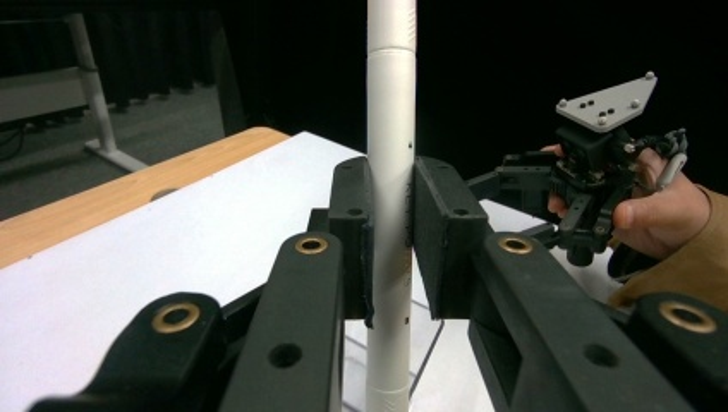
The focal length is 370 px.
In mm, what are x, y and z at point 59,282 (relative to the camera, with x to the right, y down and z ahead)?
(-255, 64, 309)

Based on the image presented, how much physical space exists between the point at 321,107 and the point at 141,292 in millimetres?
845

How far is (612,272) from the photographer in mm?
368

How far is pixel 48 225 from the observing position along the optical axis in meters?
0.383

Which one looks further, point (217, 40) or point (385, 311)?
point (217, 40)

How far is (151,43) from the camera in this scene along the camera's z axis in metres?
2.191

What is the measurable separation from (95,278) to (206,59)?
8.707 feet

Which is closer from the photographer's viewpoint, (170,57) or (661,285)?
(661,285)

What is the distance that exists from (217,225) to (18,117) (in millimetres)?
1521

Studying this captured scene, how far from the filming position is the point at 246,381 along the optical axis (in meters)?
0.046

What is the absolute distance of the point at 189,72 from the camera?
250.4 centimetres

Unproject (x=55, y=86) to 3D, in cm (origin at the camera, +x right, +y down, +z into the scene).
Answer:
(-118.6, -46.1, 142.2)

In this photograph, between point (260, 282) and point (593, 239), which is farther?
point (260, 282)

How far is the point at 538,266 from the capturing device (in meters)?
0.069

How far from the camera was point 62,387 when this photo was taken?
242mm

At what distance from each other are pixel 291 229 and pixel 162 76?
2409 millimetres

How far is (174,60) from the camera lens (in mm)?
2362

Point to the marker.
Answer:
(390, 129)
